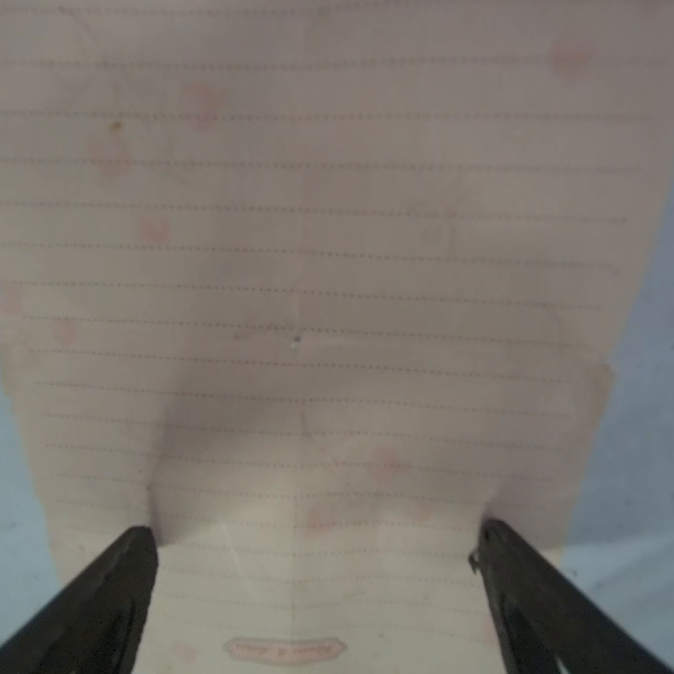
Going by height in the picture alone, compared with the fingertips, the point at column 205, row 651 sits lower.
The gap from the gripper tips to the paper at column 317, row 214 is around 3 inches.
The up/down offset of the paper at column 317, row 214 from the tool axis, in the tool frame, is 3 inches up.
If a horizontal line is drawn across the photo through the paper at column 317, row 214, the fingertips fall below it.
